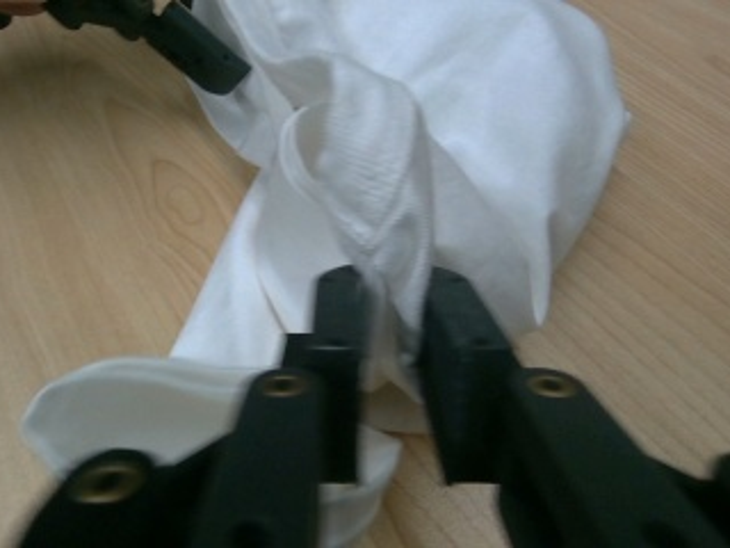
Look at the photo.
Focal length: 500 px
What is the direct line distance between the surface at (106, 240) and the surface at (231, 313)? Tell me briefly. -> 8.0cm or so.
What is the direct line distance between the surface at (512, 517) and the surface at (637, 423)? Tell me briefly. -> 10.8cm or so.
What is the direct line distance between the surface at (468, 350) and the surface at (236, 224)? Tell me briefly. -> 14.4cm or so.
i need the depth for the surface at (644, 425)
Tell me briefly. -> Close to 15.4cm.
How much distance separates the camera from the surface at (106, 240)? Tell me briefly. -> 20.5cm.
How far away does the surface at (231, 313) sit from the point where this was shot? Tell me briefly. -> Approximately 16.6cm.
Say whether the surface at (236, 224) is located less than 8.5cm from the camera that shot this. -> No
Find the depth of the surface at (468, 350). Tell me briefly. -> The camera is 7.2cm from the surface at (468, 350).
